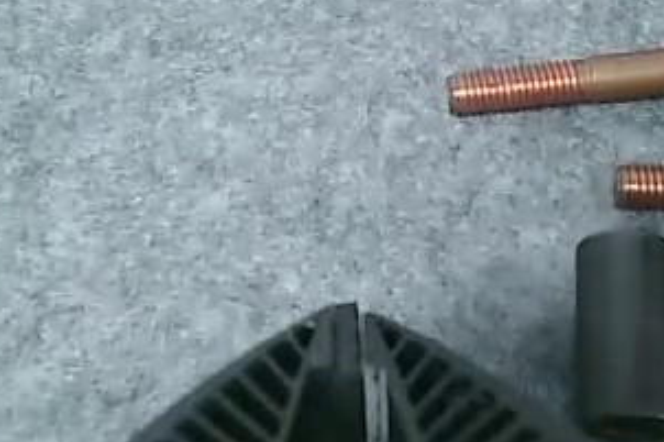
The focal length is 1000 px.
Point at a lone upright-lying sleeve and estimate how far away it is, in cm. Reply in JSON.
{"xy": [627, 335], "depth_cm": 14.1}
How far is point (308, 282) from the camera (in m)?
0.151
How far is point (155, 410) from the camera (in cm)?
14.1
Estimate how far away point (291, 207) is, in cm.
15.5
